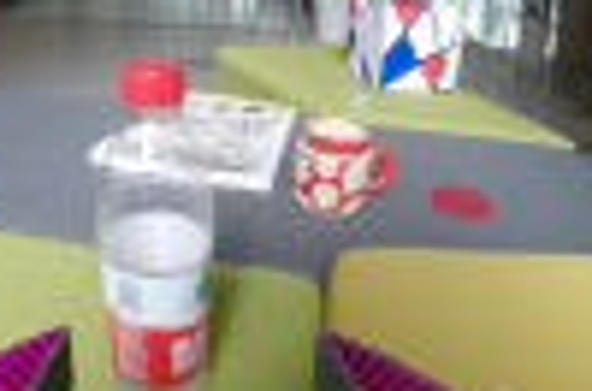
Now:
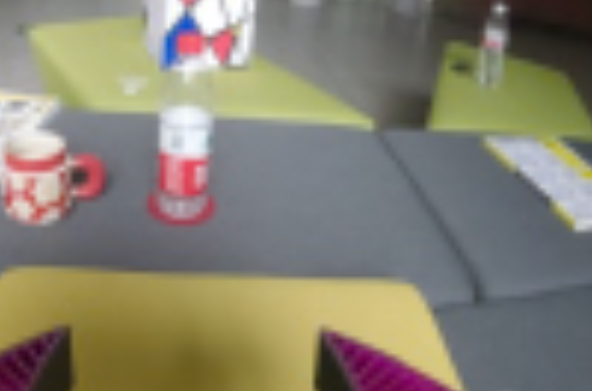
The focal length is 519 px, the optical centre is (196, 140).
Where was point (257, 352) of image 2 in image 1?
out of view
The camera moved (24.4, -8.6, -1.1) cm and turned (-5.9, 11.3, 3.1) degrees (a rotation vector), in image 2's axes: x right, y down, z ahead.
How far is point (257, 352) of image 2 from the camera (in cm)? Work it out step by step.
In image 1: out of view, so can't triangulate
Estimated depth ≈ 41.9 cm
